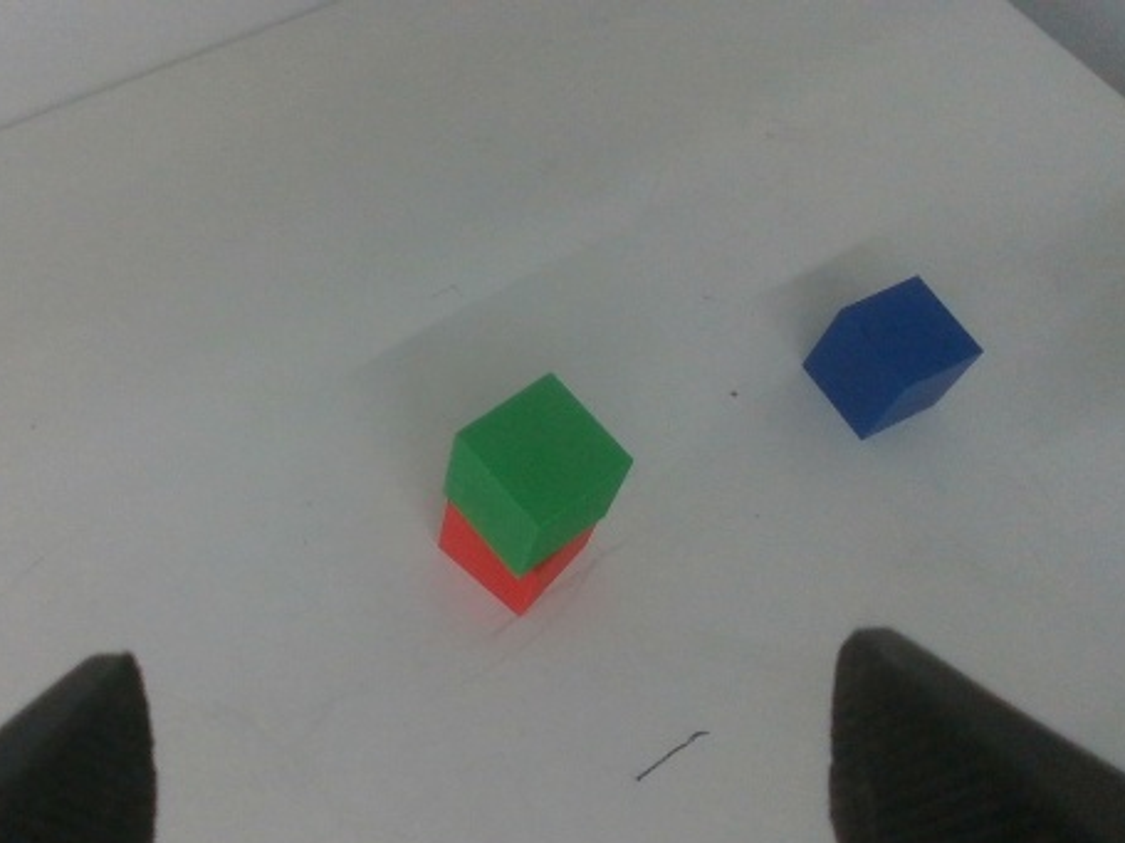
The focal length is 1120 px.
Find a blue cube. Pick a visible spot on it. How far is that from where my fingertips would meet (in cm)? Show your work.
Where the fingertips would meet: pixel (498, 737), depth: about 11.9 cm
Blue cube: pixel (888, 354), depth: about 52.7 cm
Forward = object depth - fingertip depth = 52.7 - 11.9 = 40.8 cm
Right of the fingertips: about 19.6 cm
Down from the fingertips: about -7.4 cm
Distance = sqrt(forward^2 + right^2 + down^2) = sqrt(40.8^2 + 19.6^2 + (-7.4)^2) = 45.9 cm
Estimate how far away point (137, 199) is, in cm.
60.9
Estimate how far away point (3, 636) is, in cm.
47.6
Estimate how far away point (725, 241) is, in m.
0.631
